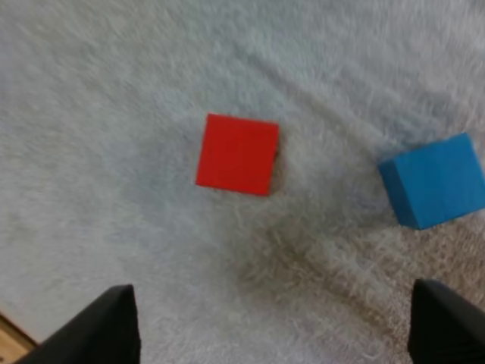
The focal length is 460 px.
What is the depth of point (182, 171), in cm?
23.7
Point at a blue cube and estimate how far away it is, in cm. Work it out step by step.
Pixel: (433, 182)
Endpoints: (422, 147), (448, 220)
Apparent span = sqrt((448 - 422)^2 + (220 - 147)^2) = 77 px
Actual span: about 3.6 cm
Distance = focal length * actual span / apparent span = 460 * 3.6 / 77 = 21.5 cm
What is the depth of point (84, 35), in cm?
24.0
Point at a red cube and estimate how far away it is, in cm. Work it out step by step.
Pixel: (238, 155)
Endpoints: (202, 148), (274, 160)
Apparent span = sqrt((274 - 202)^2 + (160 - 148)^2) = 73 px
Actual span: about 3.7 cm
Distance = focal length * actual span / apparent span = 460 * 3.7 / 73 = 23.3 cm
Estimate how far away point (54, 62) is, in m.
0.237
